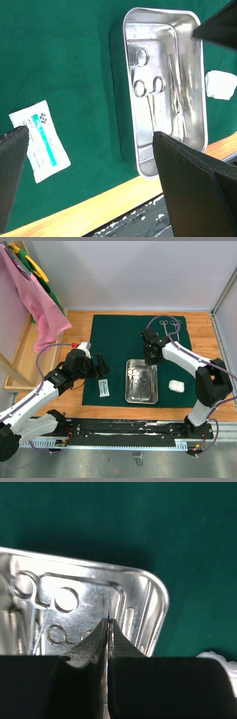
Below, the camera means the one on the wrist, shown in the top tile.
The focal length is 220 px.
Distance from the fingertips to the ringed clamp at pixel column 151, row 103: 233mm.
